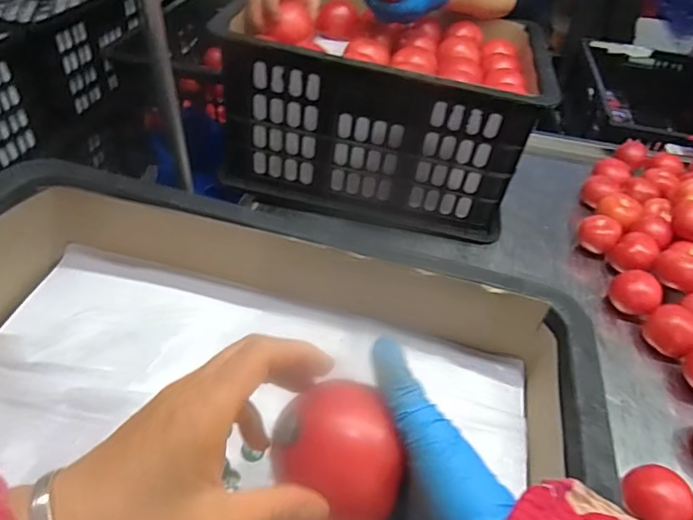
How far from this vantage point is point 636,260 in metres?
0.764

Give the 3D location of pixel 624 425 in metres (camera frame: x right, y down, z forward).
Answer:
(0.336, 0.199, 0.618)

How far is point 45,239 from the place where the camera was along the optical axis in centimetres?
45.9

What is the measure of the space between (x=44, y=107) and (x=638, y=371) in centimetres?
122.4

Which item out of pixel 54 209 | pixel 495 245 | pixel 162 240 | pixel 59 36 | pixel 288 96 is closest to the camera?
pixel 54 209

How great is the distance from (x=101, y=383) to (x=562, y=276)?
2.177 ft

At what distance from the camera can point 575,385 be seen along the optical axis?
0.356m

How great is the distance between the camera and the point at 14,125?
1.050 m

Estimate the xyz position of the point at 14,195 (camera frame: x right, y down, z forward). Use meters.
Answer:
(-0.265, -0.053, 0.422)

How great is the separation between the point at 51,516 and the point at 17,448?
195mm

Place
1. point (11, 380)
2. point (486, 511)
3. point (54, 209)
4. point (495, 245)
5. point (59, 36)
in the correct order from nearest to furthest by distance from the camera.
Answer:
point (486, 511)
point (11, 380)
point (54, 209)
point (495, 245)
point (59, 36)

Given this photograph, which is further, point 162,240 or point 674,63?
point 674,63

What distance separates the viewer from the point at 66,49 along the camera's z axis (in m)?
1.115

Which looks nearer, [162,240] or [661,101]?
[162,240]

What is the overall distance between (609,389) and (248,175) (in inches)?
23.97

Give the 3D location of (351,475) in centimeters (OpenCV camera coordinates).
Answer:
(0.3, 10.8, 26.7)

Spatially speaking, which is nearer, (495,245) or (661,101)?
(495,245)

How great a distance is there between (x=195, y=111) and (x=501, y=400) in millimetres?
904

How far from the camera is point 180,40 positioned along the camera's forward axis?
1361 mm

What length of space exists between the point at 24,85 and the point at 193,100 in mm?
329

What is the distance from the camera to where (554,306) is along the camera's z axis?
398 millimetres

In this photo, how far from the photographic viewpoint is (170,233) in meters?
0.514

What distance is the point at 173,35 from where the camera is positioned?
4.405 ft
